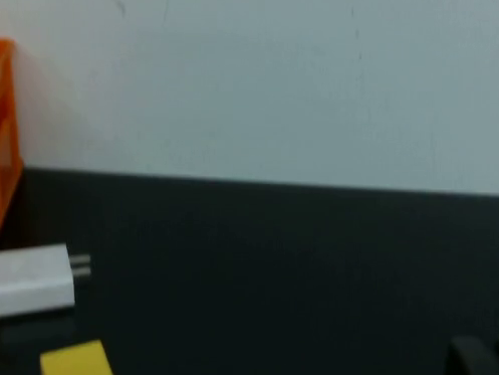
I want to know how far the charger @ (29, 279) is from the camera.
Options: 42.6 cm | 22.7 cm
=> 42.6 cm
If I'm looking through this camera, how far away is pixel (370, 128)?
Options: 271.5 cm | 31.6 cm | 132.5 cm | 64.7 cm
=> 64.7 cm
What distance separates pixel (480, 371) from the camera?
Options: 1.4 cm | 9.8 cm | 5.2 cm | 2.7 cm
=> 9.8 cm
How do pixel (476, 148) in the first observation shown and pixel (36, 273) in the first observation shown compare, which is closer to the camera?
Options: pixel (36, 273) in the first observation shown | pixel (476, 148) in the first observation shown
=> pixel (36, 273) in the first observation shown
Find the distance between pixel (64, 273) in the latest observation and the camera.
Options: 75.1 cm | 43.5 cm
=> 43.5 cm
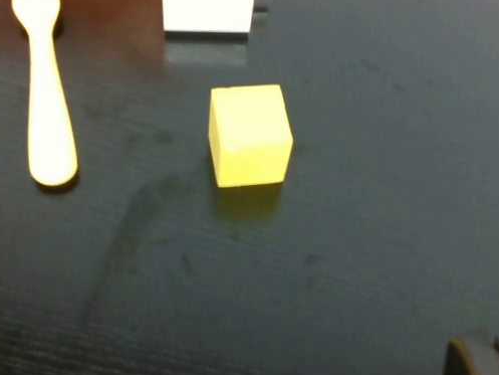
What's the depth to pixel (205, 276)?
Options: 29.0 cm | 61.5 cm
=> 29.0 cm
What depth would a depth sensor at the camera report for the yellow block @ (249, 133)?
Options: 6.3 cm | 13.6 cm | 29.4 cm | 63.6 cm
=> 29.4 cm
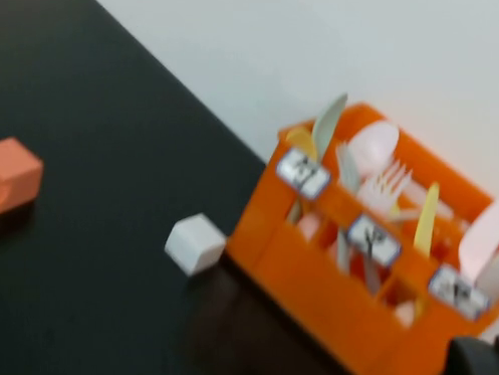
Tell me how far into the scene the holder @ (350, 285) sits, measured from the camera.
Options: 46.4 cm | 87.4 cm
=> 46.4 cm
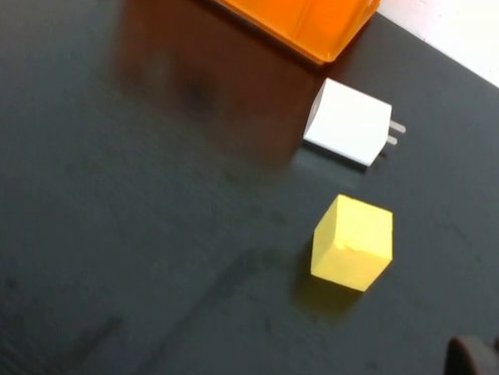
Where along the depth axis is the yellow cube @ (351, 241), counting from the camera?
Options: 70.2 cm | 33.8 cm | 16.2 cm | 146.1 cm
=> 33.8 cm
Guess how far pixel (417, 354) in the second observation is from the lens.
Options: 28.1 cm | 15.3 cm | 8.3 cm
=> 28.1 cm
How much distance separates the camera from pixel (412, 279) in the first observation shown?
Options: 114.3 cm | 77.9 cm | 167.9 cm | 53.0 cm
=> 53.0 cm
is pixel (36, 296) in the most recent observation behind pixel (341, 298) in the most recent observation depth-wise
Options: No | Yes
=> No
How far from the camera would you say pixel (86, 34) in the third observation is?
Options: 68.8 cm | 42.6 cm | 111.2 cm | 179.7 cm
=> 68.8 cm
